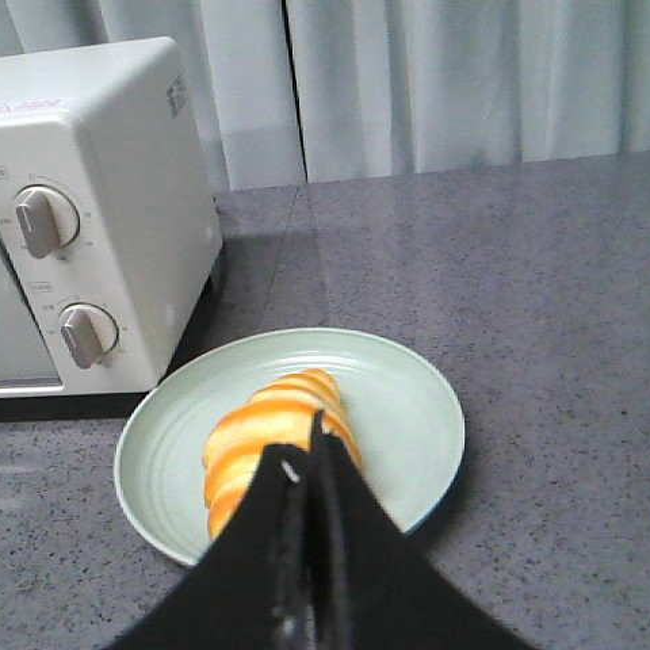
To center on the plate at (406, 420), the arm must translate right.
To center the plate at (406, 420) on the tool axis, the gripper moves 6.3cm to the right and 13.0cm down.
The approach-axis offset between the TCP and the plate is 25.1cm.
